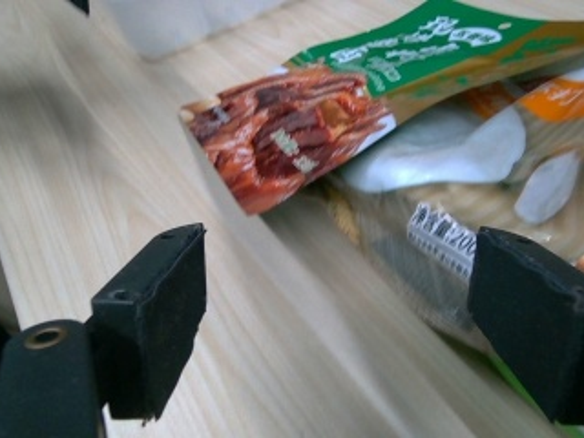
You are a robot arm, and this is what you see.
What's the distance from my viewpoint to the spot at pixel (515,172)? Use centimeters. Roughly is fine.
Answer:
Estimated at 14 centimeters.
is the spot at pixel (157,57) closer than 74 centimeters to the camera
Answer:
Yep
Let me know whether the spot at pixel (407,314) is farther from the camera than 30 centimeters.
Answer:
Nope
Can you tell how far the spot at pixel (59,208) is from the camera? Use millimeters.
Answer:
Maybe 235 millimeters.
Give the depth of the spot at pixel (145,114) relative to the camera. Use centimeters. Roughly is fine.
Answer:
The depth is 28 centimeters.
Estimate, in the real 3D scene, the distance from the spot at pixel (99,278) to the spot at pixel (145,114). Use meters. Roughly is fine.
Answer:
About 0.13 meters, straight-line.
